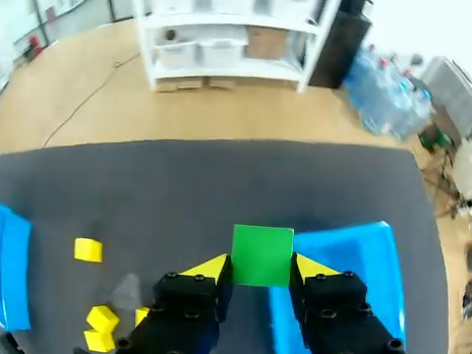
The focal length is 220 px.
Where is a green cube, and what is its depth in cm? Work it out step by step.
Pixel: (263, 255)
Edge pixels: (231, 254), (290, 258)
Size in the image = √((290 − 231)² + (258 − 254)²) = 59 px
Physical size ≈ 3.5 cm
Depth = focal length × physical size ÷ size in the image = 220 × 3.5 ÷ 59 = 13.1 cm
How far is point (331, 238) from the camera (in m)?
0.237
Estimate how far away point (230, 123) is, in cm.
130.8
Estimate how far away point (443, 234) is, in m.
1.181
